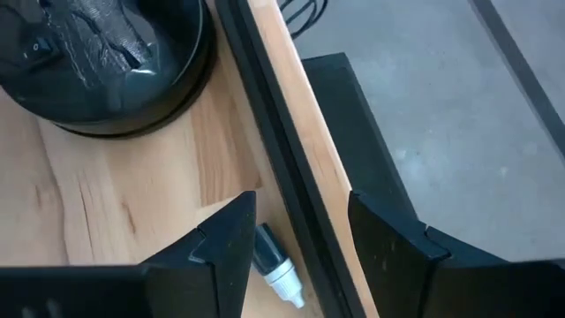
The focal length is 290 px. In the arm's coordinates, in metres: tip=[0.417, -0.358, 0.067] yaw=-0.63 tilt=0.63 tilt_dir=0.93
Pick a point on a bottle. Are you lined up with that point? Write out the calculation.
Bottle: at (274, 264)
Spot straight below the gripper: (299, 218)
Offset right in the picture ≈ -0.014 m
Offset up in the picture ≈ -0.025 m
Picture right, in the arm's axes = (cos(yaw), sin(yaw)) = (cos(-0.63), sin(-0.63)) = (0.808, -0.589)
Picture up, in the arm's axes = (-sin(yaw), cos(yaw)) = (0.589, 0.808)
Move = offset right × picture right + offset up × picture up = -0.014 × (0.808, -0.589) + (-0.025) × (0.589, 0.808) = (-0.026, -0.012) m
Goal = tip + move = (0.417, -0.358) + (-0.026, -0.012) = (0.391, -0.370) m
Distance to move = √((-0.026)² + (-0.012)²) = 0.029 m
Lined up (within 0.02 m)? 0.029 ≥ 0.02, so no
